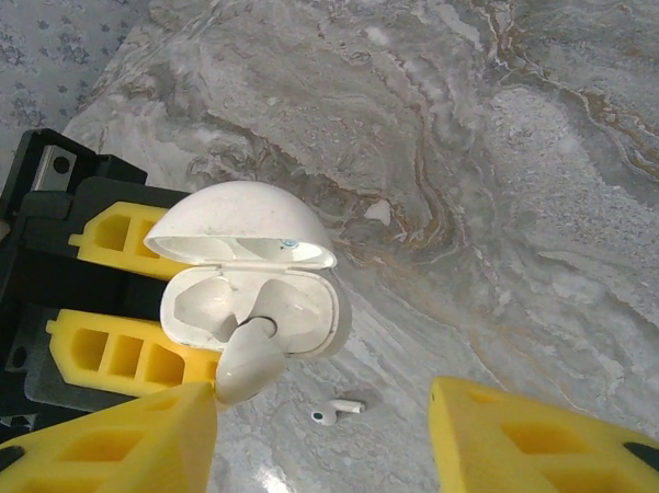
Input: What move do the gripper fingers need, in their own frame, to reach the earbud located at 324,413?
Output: Right: 0.002 m / down: 0.140 m / forward: 0.120 m
